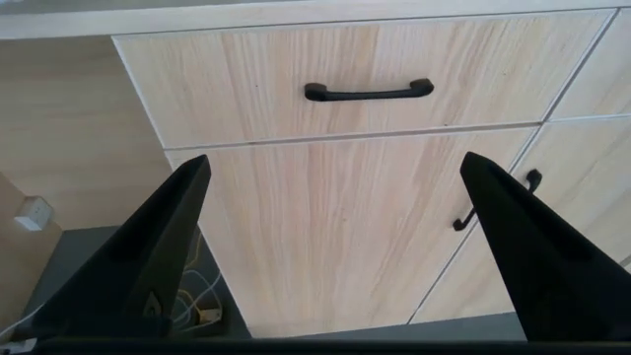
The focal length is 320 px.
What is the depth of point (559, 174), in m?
0.507
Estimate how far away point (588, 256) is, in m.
0.077
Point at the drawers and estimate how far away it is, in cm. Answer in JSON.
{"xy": [246, 100], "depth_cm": 33.1}
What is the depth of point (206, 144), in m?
0.373
